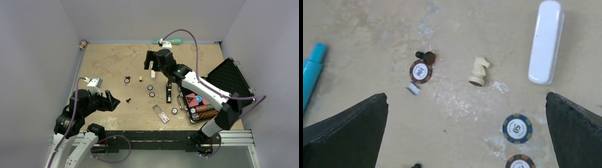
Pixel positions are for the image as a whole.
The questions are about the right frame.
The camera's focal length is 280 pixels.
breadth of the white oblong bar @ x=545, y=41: 3 centimeters
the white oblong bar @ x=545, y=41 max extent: 10 centimeters
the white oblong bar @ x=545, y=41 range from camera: 34 centimeters
